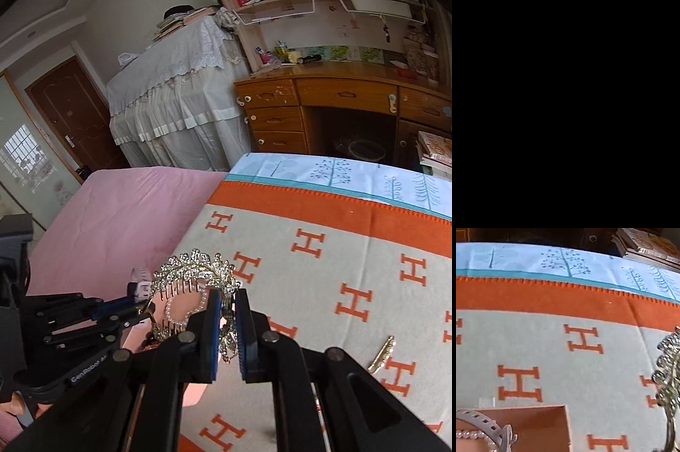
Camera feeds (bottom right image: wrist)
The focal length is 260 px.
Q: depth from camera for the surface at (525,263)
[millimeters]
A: Approximately 424 mm
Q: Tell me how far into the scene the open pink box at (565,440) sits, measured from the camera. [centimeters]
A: Approximately 20.0 cm
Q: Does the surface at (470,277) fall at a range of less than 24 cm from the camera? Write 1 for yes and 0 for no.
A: 0
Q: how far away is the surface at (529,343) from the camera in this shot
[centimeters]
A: Approximately 30.8 cm
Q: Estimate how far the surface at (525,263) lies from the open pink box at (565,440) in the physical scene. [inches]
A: Approximately 12.3 in
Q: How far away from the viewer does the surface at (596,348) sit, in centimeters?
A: Approximately 33.0 cm
